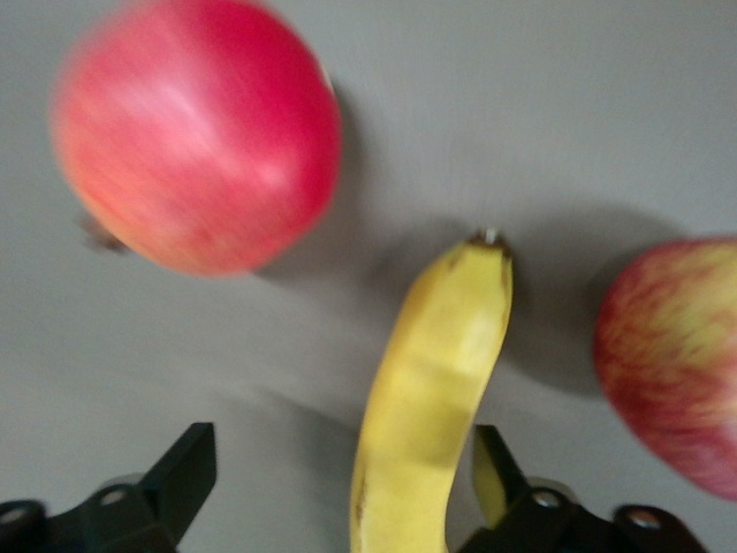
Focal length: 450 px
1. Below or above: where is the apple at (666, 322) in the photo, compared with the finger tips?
above
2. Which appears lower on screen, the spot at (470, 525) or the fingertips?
the spot at (470, 525)
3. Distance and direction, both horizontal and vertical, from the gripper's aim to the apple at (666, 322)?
right 91 millimetres, then up 55 millimetres
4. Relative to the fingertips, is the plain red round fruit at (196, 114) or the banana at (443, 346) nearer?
the banana
